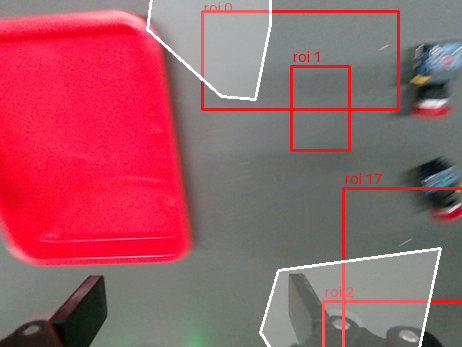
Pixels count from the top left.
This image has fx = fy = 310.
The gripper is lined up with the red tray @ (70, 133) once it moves 7.1 inches left and 3.8 inches up.
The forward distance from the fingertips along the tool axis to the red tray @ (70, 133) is 9.7 inches.
